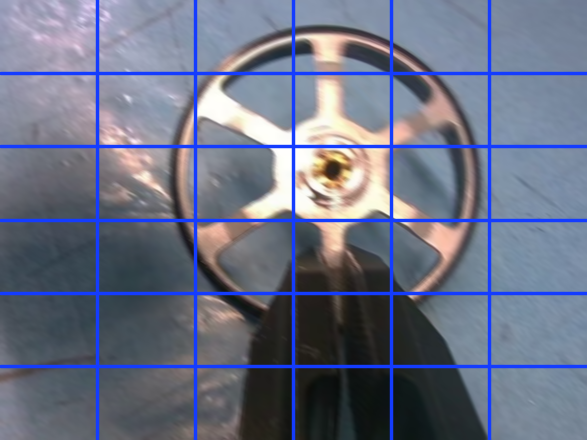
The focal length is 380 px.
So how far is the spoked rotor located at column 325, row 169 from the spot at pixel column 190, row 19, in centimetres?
11.4 cm.
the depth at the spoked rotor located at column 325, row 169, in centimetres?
9.6 cm.
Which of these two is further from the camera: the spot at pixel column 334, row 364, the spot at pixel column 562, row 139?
The spot at pixel column 562, row 139.
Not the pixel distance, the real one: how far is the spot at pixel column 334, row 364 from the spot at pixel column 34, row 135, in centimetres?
13.7 cm.
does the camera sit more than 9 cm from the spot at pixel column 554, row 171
Yes.
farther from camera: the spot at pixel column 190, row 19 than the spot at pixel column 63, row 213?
Yes.
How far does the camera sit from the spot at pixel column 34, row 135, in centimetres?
13.6 cm.
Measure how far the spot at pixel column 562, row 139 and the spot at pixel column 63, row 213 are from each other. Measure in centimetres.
20.0 cm.
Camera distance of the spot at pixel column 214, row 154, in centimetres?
12.3 cm.
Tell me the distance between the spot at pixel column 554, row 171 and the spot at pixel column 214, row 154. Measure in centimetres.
13.8 cm.
